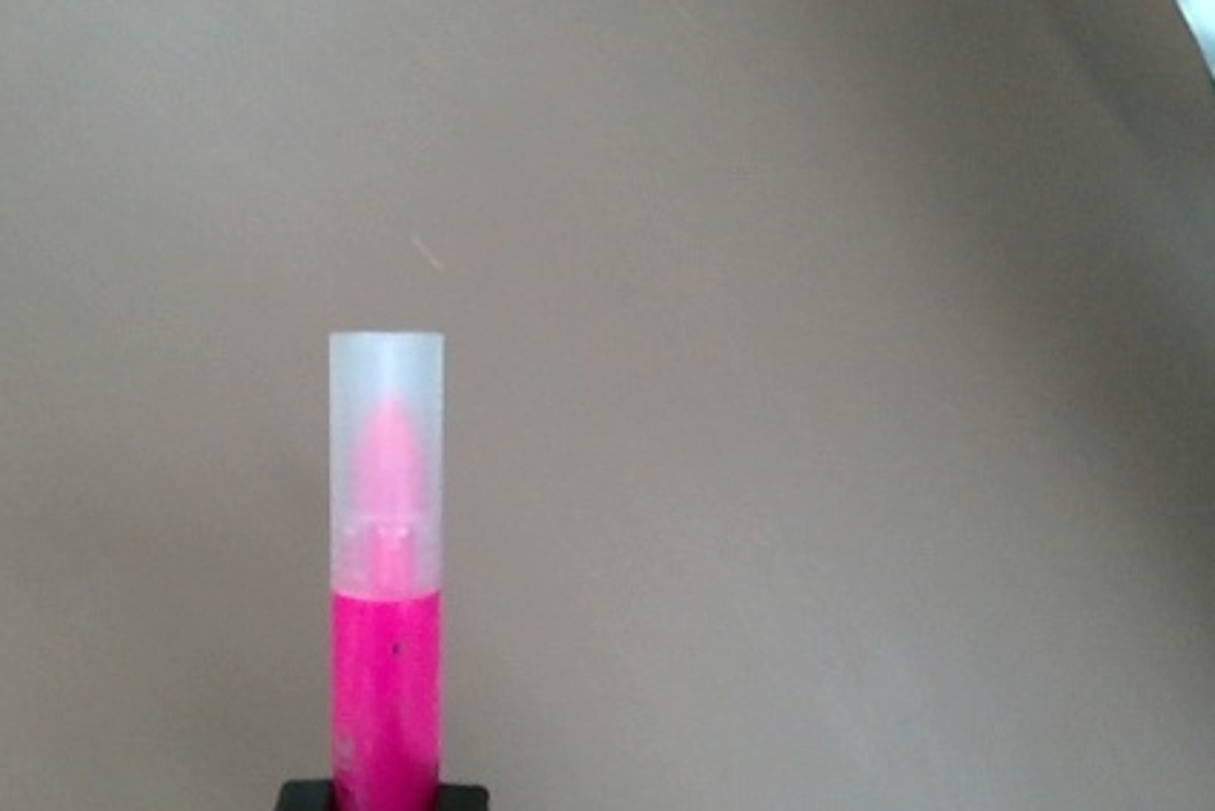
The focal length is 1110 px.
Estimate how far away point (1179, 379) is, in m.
0.475
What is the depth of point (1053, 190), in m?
0.452
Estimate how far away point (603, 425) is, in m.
0.438
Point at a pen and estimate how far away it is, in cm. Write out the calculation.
Location: (382, 617)
Opposite edges: (333, 733), (442, 733)
Span in the image = 442 - 333 = 109 px
Real span ~ 1.5 cm
Depth = focal length * real span / span in the image = 1110 * 1.5 / 109 = 15.3 cm
